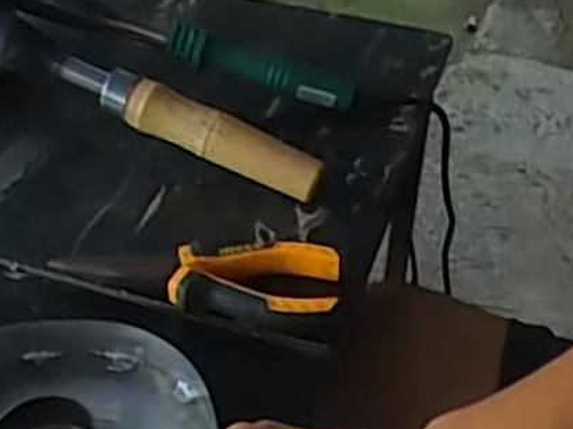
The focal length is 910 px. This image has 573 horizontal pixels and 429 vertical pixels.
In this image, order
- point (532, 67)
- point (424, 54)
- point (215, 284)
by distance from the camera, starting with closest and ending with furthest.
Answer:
point (215, 284)
point (424, 54)
point (532, 67)

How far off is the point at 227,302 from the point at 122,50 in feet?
0.672

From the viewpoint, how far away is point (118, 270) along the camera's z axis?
1.588ft

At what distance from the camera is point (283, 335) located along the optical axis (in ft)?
1.537

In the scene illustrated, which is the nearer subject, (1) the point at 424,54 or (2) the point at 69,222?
(2) the point at 69,222

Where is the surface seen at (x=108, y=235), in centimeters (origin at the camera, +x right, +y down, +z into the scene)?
(-10.3, 1.2, 53.0)

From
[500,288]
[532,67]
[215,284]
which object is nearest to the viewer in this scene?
[215,284]

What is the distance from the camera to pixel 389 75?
651 mm

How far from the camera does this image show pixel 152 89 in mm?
539

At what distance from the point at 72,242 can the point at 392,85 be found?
25.3 cm

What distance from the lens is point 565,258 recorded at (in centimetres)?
136.3

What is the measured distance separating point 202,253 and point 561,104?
1.325m

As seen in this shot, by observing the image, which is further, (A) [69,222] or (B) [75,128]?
(B) [75,128]

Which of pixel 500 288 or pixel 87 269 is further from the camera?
pixel 500 288

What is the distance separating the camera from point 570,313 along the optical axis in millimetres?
1273

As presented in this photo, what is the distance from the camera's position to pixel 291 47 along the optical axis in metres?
0.685

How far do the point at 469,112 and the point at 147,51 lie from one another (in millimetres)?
1132

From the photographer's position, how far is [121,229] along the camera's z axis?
540 millimetres

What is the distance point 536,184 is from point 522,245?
15.4 centimetres

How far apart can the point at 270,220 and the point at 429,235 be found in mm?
884

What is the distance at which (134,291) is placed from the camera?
1.598 feet

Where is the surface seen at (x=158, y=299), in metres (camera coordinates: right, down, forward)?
(-0.068, 0.045, 0.483)

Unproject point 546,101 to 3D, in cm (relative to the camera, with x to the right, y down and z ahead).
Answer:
(47.8, -20.8, 167.3)
